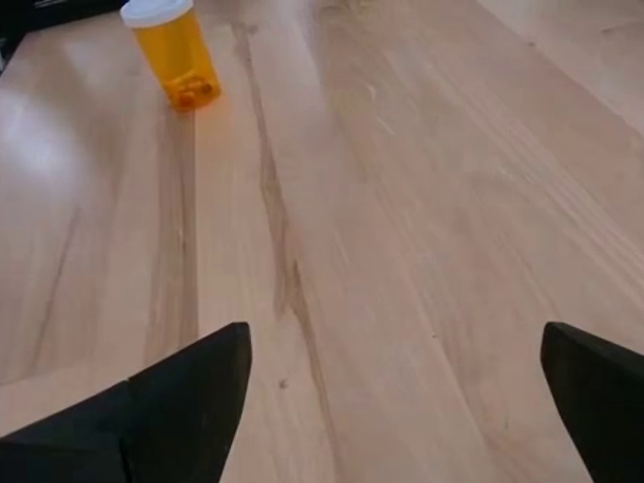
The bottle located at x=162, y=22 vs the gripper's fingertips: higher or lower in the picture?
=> In the picture, the bottle located at x=162, y=22 appears higher than the gripper's fingertips.
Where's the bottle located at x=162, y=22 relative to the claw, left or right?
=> Should be left.
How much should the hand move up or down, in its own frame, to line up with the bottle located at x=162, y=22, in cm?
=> Move the gripper 9.3 cm up.
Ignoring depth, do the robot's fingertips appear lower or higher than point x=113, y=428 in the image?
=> The robot's fingertips are higher in the image.
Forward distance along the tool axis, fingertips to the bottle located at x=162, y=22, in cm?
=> 22.0 cm or so.
